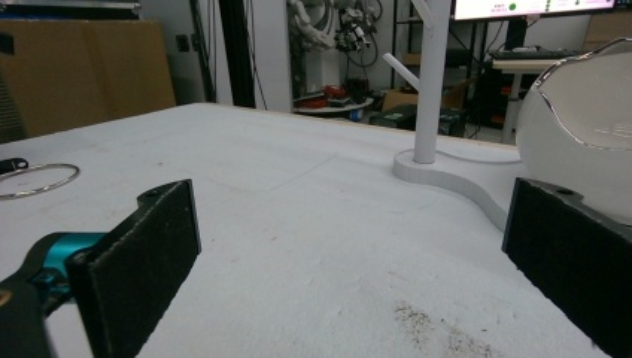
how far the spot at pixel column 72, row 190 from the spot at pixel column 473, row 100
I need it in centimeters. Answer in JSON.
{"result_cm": 262.6}

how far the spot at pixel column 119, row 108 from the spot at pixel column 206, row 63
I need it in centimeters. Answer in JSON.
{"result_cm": 58.7}

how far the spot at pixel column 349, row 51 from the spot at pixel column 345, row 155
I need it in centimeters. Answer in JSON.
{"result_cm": 302.8}

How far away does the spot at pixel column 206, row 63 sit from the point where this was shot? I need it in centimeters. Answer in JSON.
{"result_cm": 157.1}

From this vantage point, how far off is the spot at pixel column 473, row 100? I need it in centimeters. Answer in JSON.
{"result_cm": 243.9}

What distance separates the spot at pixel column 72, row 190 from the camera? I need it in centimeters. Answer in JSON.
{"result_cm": 32.7}

